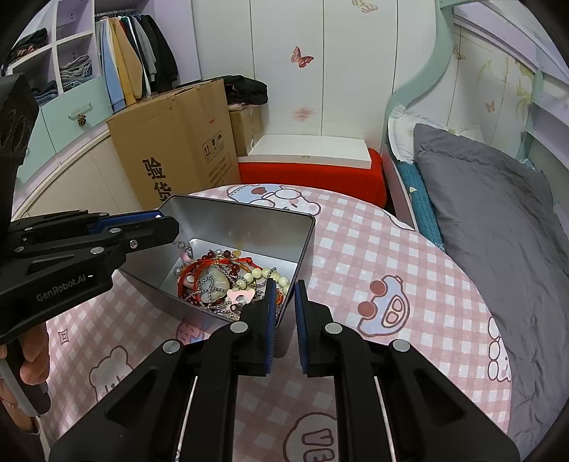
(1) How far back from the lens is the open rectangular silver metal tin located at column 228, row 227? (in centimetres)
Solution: 20.5 cm
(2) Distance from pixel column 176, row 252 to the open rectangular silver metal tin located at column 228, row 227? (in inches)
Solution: 2.8 in
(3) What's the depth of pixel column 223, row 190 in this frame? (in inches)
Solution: 12.1 in
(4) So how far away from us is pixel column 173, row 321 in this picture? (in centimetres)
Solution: 17.2 cm
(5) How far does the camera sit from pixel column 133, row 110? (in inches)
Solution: 22.1 in
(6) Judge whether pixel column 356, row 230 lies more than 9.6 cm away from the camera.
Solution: yes
